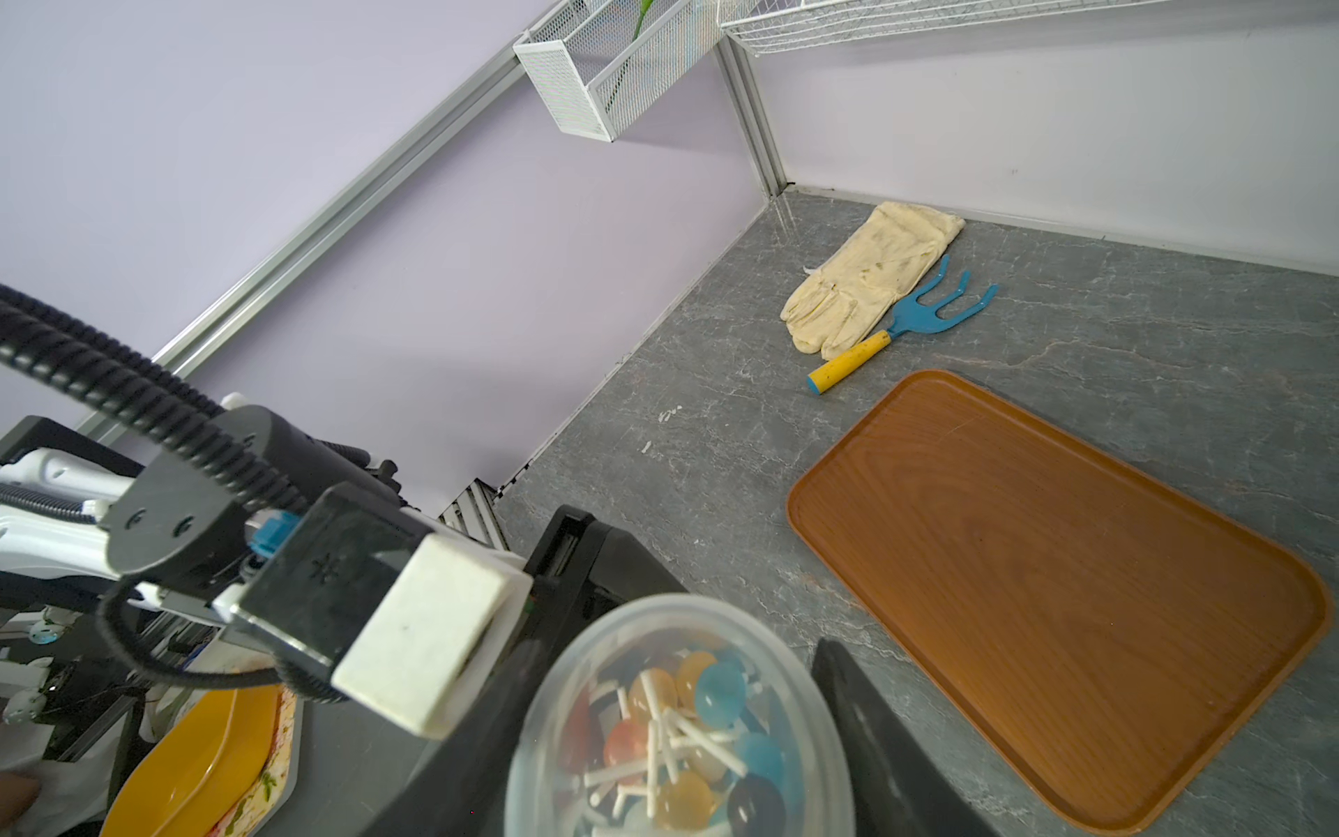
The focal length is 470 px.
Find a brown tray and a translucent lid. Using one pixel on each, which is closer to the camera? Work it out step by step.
Brown tray: at (1104, 617), depth ≈ 33.3 cm
Translucent lid: at (681, 734), depth ≈ 8.1 cm
Depths: 8.1 < 33.3
Closer to the camera: translucent lid
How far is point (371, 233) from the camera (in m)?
0.57
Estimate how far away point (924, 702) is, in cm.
35.7
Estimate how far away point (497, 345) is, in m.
0.70
